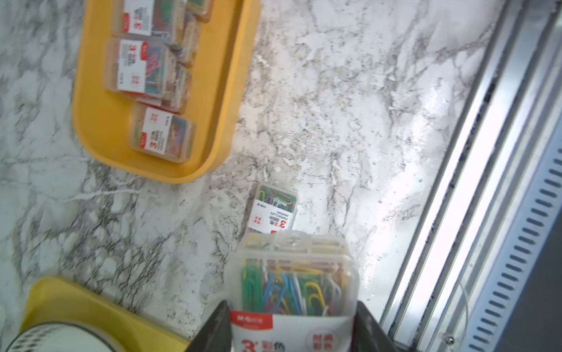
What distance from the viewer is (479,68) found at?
0.243m

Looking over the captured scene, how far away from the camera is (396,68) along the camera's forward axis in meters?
0.253

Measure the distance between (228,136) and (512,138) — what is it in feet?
1.014

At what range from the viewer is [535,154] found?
9.31 inches

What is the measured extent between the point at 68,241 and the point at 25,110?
6.72 inches

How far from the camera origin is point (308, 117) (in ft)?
0.875

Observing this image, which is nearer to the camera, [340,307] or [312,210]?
[340,307]

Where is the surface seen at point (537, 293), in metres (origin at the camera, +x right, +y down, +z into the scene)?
(0.289, 0.124, 0.240)

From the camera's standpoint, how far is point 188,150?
0.276 metres

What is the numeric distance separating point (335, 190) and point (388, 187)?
6.2cm

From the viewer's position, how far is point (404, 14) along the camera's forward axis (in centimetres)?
25.0

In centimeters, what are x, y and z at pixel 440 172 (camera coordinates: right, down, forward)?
(18.2, -0.3, 25.2)

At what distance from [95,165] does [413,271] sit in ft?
1.379

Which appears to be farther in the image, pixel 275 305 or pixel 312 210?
pixel 312 210

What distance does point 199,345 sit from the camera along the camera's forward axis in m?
0.068

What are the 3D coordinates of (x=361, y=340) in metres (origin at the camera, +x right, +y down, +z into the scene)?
(0.026, 0.049, 0.069)

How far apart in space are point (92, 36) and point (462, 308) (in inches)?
19.23

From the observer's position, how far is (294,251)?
3.35 inches

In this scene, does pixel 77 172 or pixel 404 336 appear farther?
pixel 77 172

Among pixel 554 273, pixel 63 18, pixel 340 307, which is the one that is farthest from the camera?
pixel 63 18

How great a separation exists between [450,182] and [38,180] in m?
0.524

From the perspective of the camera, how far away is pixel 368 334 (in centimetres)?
6.8

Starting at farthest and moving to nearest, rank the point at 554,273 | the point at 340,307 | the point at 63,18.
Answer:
1. the point at 63,18
2. the point at 554,273
3. the point at 340,307
